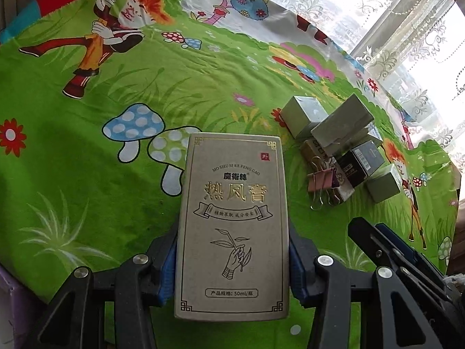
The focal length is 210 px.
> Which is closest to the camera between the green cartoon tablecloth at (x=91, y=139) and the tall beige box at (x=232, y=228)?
tall beige box
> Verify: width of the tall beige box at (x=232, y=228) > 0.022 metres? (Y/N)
Y.
